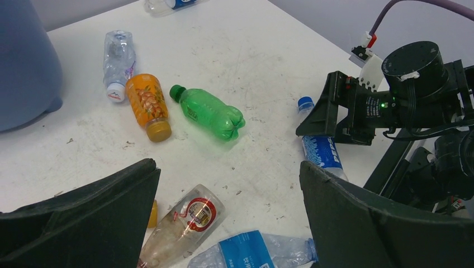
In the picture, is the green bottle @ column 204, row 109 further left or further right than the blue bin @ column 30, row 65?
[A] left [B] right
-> B
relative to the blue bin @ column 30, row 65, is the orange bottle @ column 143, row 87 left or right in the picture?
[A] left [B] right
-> B
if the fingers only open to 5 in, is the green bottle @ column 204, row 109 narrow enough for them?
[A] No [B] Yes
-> B
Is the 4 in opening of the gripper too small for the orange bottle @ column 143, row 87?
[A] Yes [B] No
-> B
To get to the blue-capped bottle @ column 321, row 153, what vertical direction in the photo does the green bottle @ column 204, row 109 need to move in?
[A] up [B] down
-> B
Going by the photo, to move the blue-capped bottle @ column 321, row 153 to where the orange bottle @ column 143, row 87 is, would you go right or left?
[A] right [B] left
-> B
